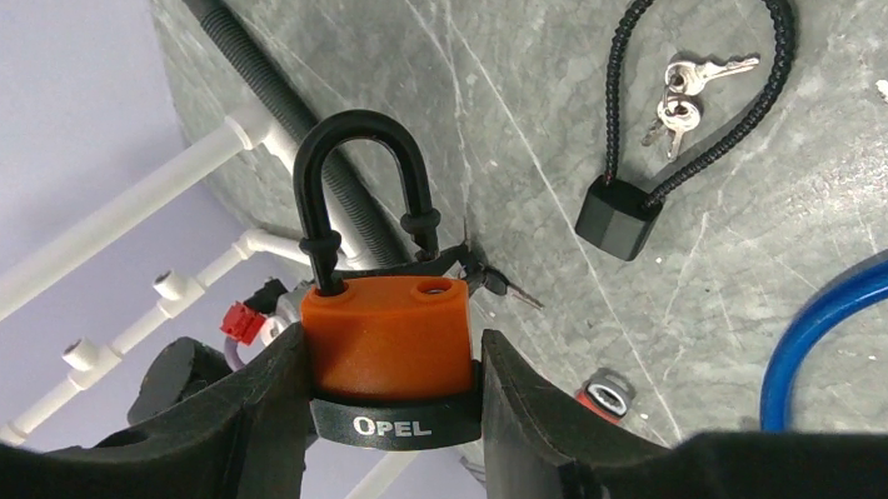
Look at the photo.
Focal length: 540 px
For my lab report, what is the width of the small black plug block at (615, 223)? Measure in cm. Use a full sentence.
For the small black plug block at (615, 223), the width is 3.3 centimetres.
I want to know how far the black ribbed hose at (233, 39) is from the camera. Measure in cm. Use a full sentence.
Along the camera's viewing axis, the black ribbed hose at (233, 39) is 42.3 centimetres out.
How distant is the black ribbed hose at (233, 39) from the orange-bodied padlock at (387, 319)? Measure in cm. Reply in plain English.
Straight-line distance, the orange-bodied padlock at (387, 319) to the black ribbed hose at (233, 39): 37.8 centimetres.
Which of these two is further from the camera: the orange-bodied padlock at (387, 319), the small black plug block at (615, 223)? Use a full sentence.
When the orange-bodied padlock at (387, 319) and the small black plug block at (615, 223) are compared by camera distance, the farther is the small black plug block.
